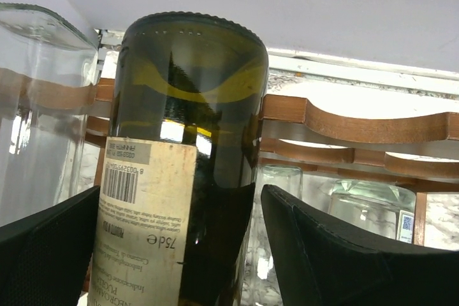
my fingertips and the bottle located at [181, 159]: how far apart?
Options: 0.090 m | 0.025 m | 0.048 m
0.048 m
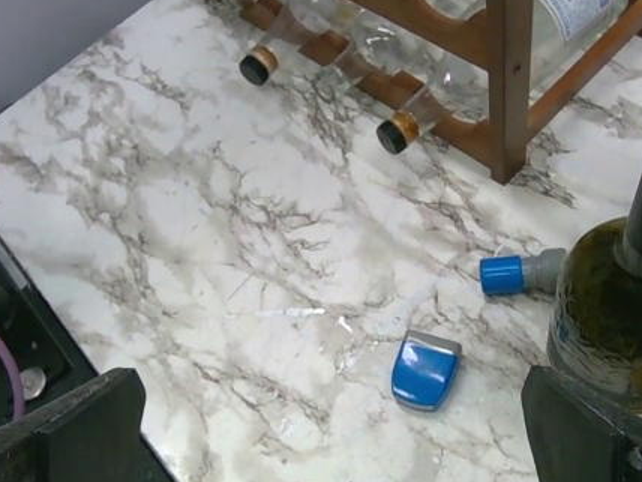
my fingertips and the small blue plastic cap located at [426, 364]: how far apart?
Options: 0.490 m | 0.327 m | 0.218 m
0.327 m
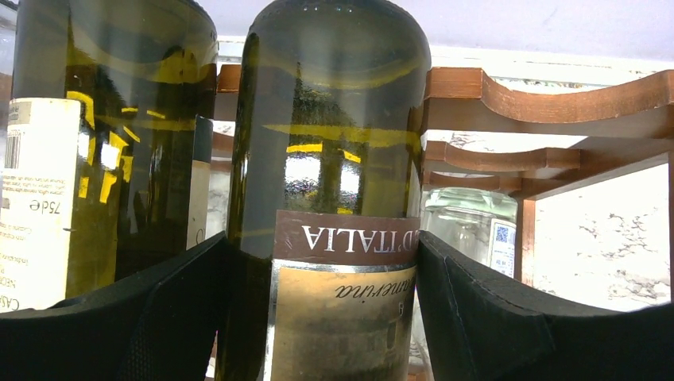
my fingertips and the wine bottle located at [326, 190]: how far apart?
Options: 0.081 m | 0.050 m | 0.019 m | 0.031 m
0.050 m
